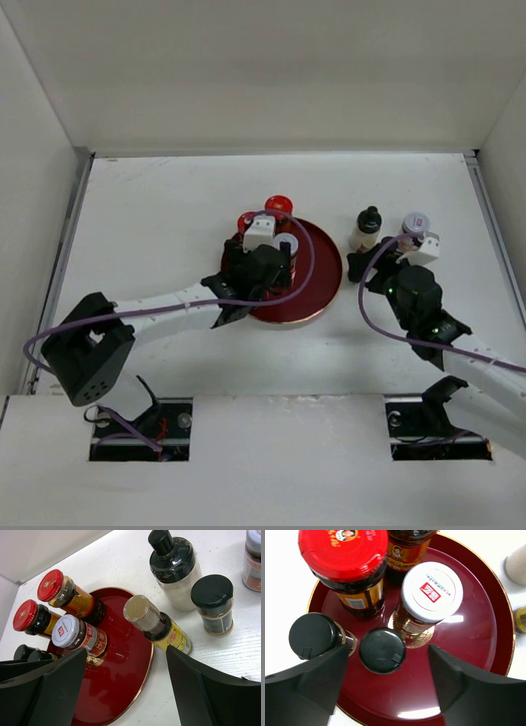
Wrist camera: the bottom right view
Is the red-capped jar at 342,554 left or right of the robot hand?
Left, that's it.
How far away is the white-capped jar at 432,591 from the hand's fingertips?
Estimated at 7.1 centimeters.
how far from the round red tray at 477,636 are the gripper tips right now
The fingertips are 17.4 centimeters from the round red tray at 477,636.
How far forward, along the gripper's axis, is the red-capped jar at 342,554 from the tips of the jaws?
Looks like 3.2 centimeters.
